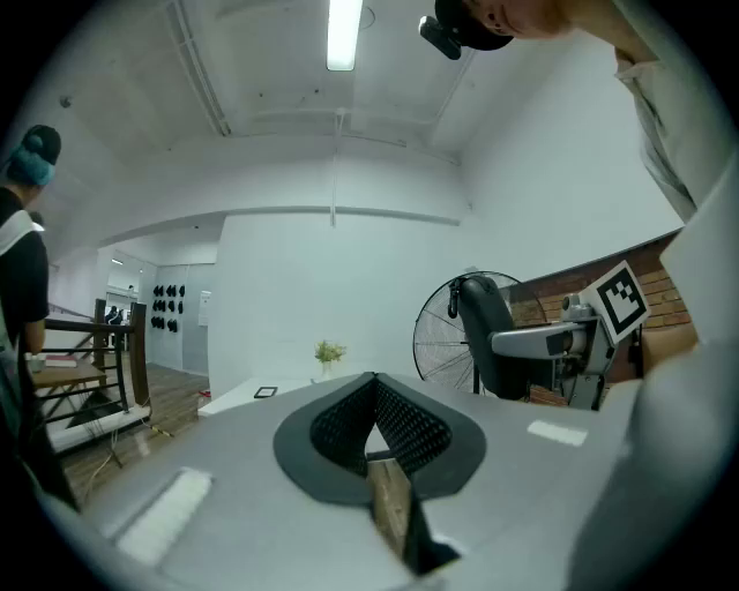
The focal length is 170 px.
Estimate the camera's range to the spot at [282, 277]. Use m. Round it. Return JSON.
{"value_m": 1.23}
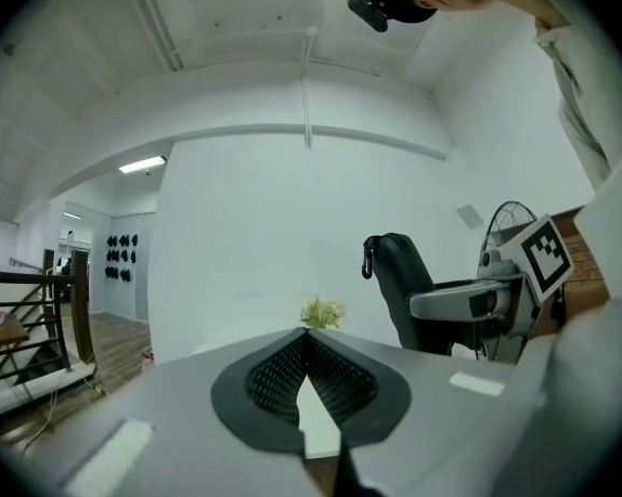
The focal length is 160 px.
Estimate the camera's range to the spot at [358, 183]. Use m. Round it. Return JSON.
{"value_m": 0.97}
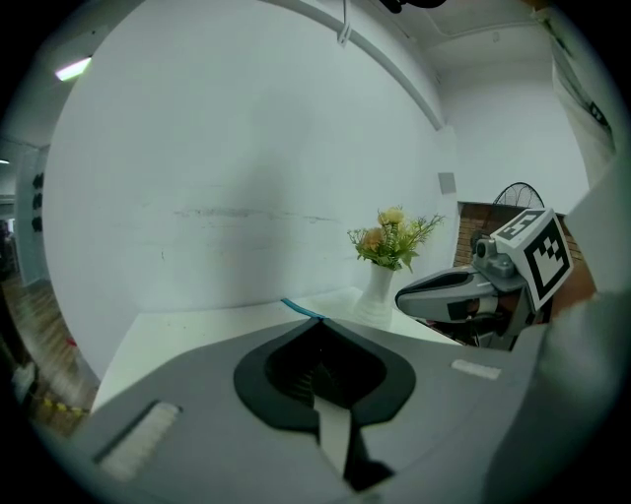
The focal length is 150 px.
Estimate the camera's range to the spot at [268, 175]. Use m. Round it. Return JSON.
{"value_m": 0.37}
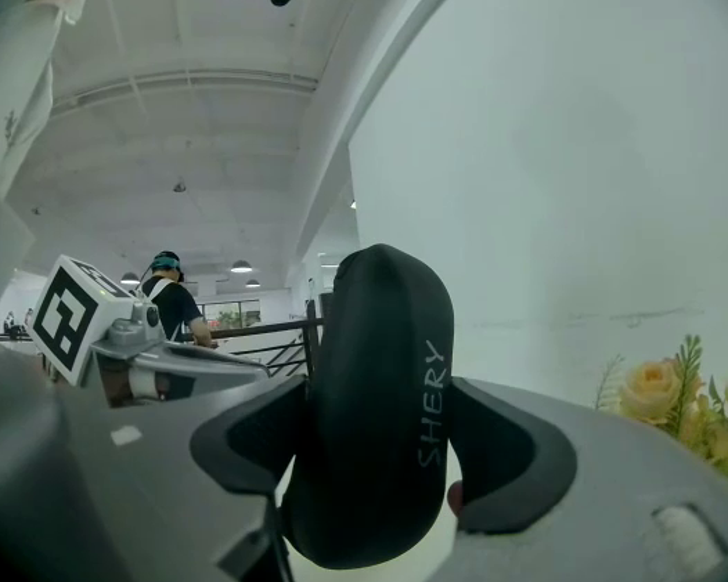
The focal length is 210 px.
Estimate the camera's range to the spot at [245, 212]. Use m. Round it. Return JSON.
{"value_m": 3.96}
